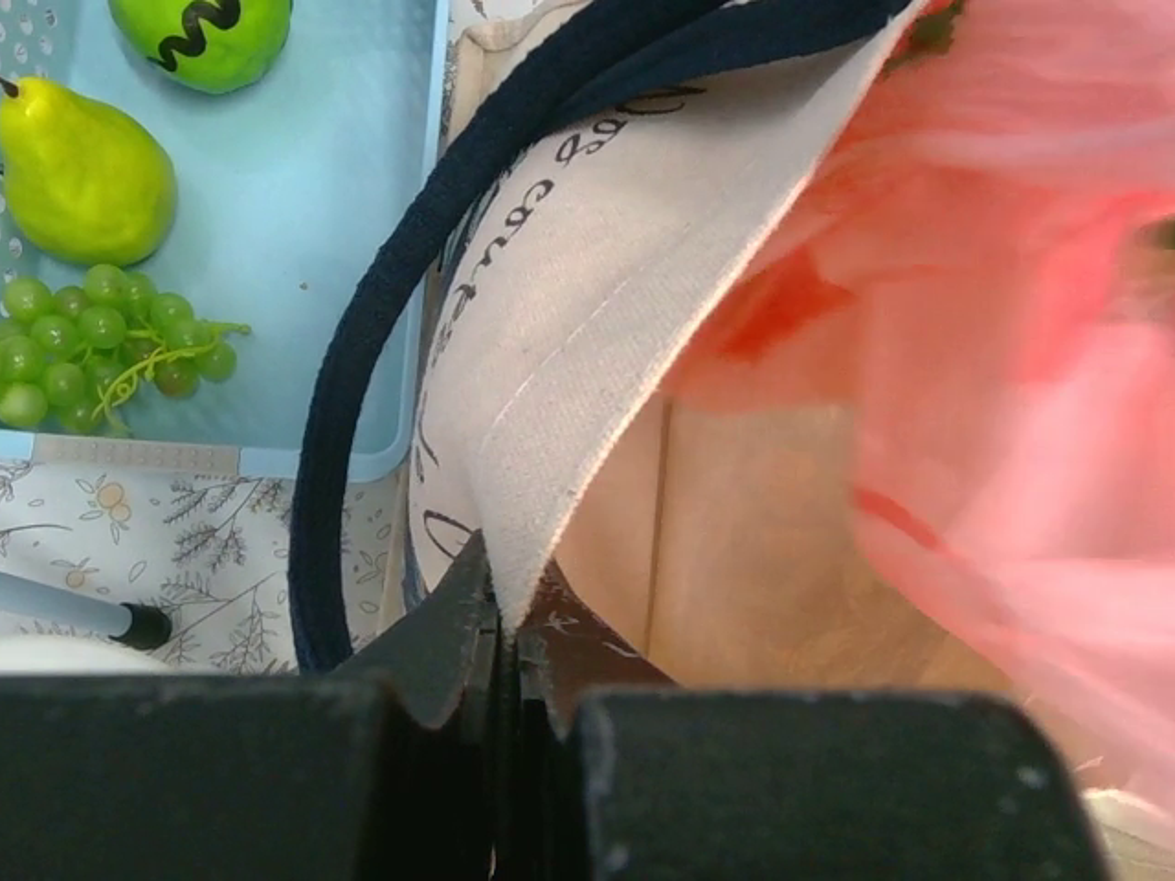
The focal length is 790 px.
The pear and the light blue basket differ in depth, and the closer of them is the pear.
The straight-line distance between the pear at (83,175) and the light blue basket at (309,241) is 103mm.
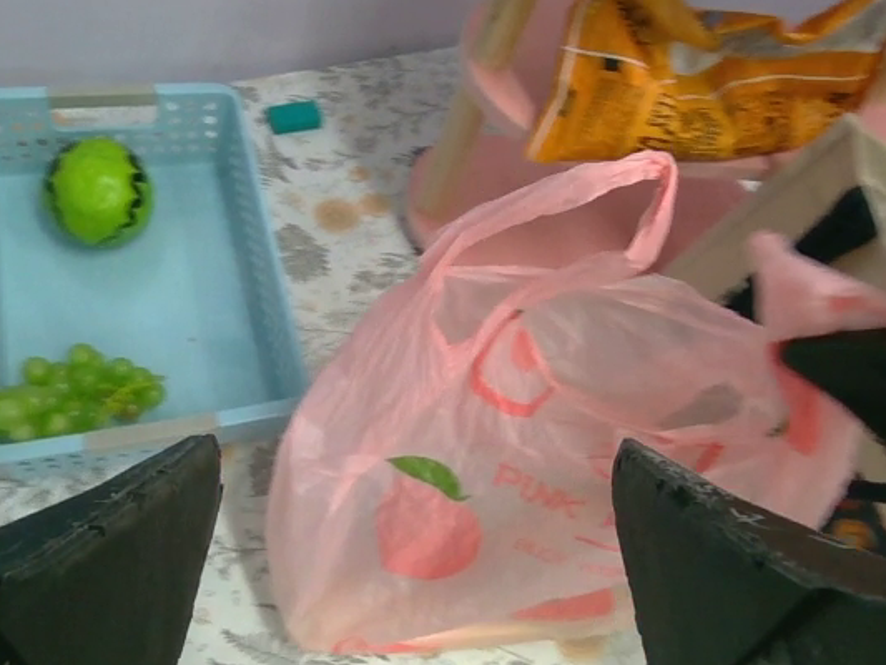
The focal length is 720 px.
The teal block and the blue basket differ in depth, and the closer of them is the blue basket.
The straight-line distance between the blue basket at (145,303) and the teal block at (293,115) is 245mm.
